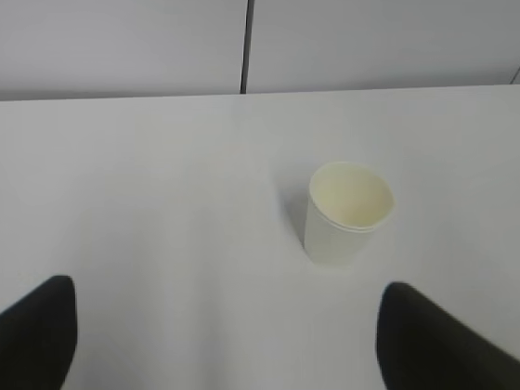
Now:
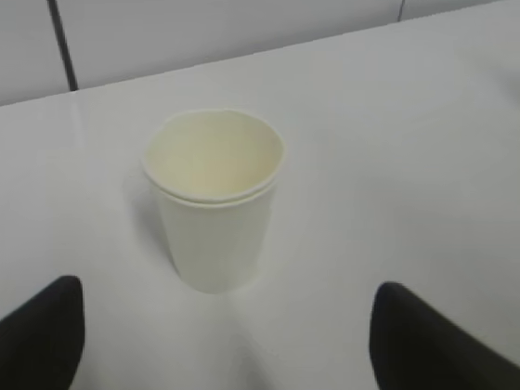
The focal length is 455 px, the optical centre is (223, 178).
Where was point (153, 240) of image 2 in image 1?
[290, 225]
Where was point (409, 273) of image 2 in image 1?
[451, 292]
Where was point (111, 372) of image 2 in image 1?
[262, 298]
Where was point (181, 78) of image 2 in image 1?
[322, 97]
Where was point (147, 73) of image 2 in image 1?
[296, 86]
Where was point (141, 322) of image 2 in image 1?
[279, 275]
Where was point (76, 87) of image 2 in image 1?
[244, 88]
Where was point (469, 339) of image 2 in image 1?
on the gripper
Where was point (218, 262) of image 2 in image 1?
[334, 255]
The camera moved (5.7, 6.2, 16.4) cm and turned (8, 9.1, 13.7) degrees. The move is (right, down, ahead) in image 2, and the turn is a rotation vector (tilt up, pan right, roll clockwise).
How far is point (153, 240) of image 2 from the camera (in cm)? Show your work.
Same point in image 1: (290, 225)
Lens distortion: small
Without the rotation = (290, 225) rotated by (-8, -9.1, -13.7) degrees = (235, 280)
Shift in x = 235 − 153 = 82 px
Pixels from centre = 235 − 223 = 12 px
Depth = (focal length × move right − pixels from centre × move ahead) ÷ shift = (455 × 5.7 − 12 × 16.4) ÷ 82 = (2593.5 − 196.8) ÷ 82 = 2396.7 ÷ 82 = 29.2 cm
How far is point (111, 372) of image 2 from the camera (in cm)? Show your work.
Same point in image 1: (262, 298)
Lens distortion: small
Without the rotation = (262, 298) rotated by (-8, -9.1, -13.7) degrees = (227, 363)
Shift in x = 227 − 111 = 116 px
Pixels from centre = 227 − 223 = 4 px
Depth = (focal length × move right − pixels from centre × move ahead) ÷ shift = (455 × 5.7 − 4 × 16.4) ÷ 116 = (2593.5 − 65.6) ÷ 116 = 2527.9 ÷ 116 = 21.8 cm
